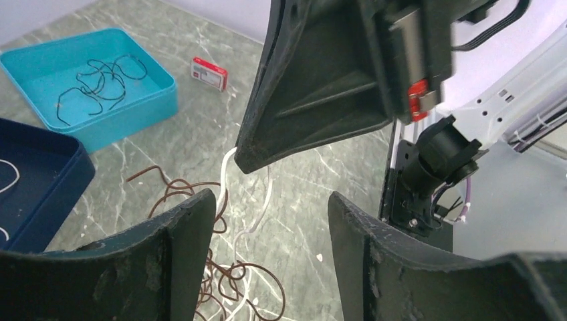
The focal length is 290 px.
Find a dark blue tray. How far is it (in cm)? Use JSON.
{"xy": [48, 155], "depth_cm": 39.4}
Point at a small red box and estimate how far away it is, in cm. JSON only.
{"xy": [207, 71], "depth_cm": 53.4}
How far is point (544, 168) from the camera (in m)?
0.65
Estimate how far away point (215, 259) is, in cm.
37.0
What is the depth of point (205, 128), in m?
0.49
